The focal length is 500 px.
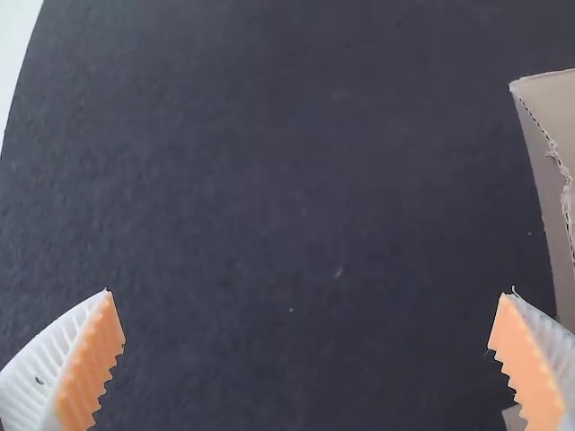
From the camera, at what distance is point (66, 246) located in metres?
0.337

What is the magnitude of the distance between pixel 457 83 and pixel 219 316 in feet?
0.823

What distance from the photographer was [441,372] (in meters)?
0.270

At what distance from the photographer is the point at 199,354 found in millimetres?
291

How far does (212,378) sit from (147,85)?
26.0cm

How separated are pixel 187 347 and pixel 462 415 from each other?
173mm

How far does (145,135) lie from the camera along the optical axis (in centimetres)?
37.5

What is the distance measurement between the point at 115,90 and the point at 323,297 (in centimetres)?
27.1

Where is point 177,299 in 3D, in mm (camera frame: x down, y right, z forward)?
(49, -86, 309)

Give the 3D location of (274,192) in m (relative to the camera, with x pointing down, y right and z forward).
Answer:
(-0.022, -0.024, 0.337)

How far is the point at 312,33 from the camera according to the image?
1.332ft

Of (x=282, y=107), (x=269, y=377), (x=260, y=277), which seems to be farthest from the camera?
(x=282, y=107)

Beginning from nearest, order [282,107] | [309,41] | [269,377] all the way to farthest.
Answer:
[269,377] < [282,107] < [309,41]

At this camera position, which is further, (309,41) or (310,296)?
(309,41)

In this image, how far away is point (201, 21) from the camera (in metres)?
0.434

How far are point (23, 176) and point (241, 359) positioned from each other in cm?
26.6

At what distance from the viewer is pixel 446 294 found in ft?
0.955

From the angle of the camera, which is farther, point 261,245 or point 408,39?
point 408,39

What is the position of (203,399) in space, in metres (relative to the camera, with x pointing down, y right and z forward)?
(0.106, -0.064, 0.278)

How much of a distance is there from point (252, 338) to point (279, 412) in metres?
0.050

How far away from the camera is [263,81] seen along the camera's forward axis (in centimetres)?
38.5

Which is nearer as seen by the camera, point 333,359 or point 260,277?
point 333,359

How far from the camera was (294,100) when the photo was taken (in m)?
0.372
